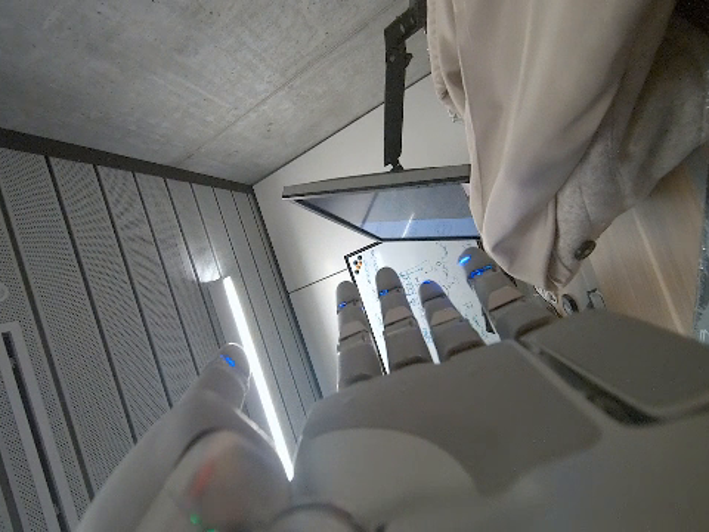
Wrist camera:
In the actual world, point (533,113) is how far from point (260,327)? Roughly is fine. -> roughly 2.2 metres
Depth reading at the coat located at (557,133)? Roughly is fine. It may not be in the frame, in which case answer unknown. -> roughly 0.2 metres
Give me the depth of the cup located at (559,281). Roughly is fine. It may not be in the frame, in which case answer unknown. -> unknown
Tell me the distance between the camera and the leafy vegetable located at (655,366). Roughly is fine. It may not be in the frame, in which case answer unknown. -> unknown
